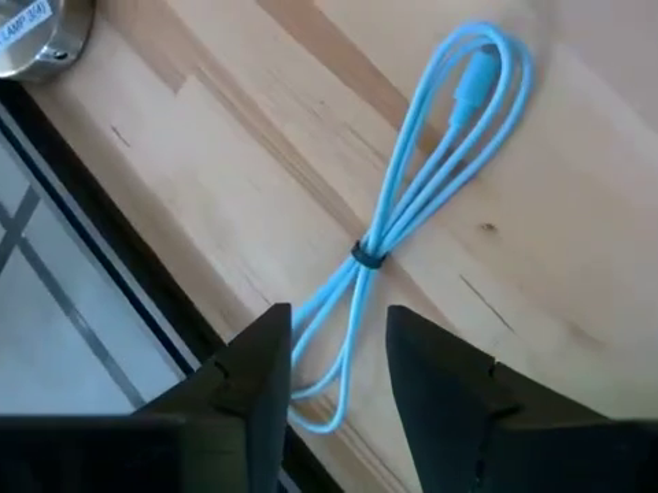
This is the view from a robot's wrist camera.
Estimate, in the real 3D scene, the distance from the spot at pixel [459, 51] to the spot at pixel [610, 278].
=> 87 mm
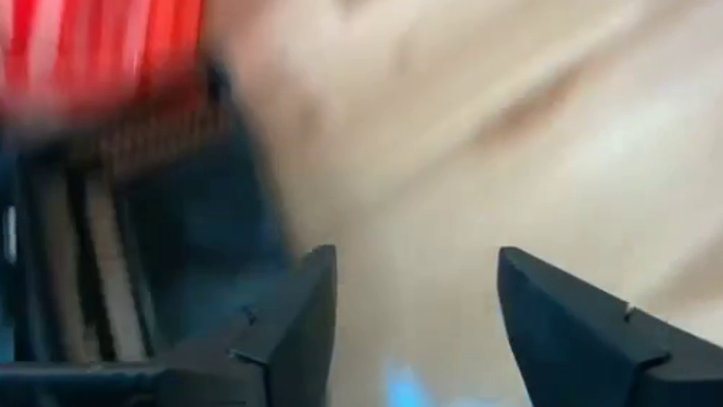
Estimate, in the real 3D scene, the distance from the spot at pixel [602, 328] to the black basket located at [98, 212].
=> 245 mm
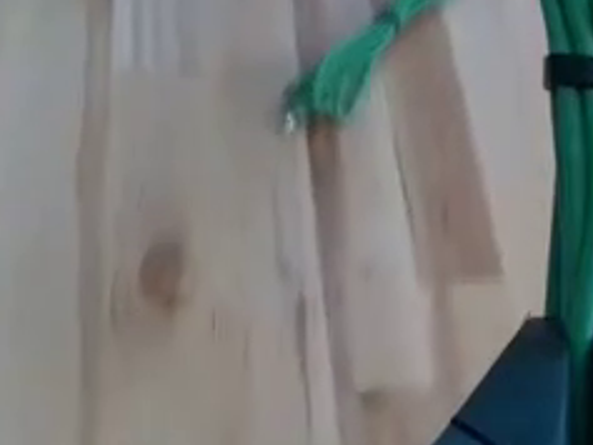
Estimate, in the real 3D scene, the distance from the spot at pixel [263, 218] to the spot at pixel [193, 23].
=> 119 mm
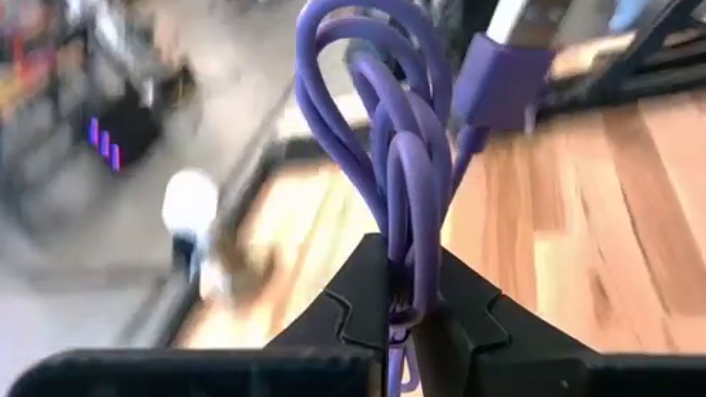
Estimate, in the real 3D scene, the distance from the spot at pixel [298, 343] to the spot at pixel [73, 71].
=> 4625 mm
